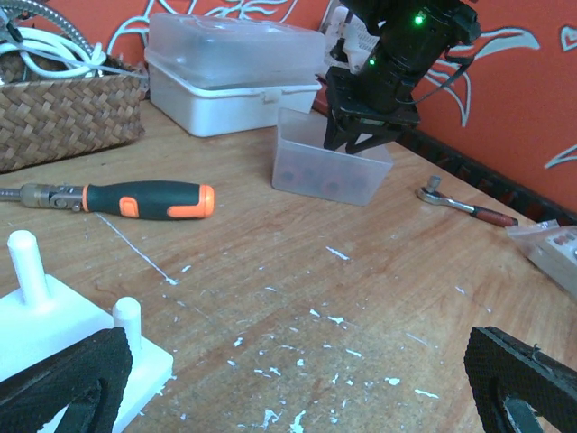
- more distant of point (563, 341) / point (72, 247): point (563, 341)
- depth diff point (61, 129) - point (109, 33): -161mm
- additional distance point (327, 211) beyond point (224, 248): 97mm
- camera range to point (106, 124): 392mm
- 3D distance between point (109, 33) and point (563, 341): 705mm
